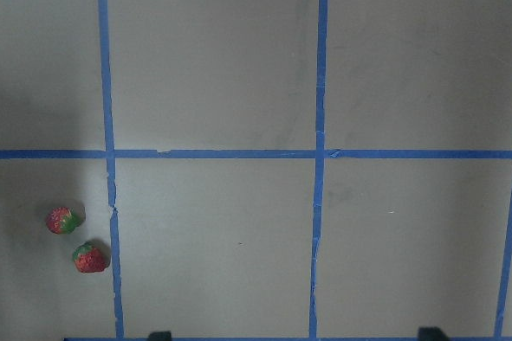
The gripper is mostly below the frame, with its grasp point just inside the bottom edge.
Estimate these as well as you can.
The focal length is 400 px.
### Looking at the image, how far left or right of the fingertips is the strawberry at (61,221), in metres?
Left: 0.241m

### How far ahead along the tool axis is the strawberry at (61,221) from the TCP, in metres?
0.291m

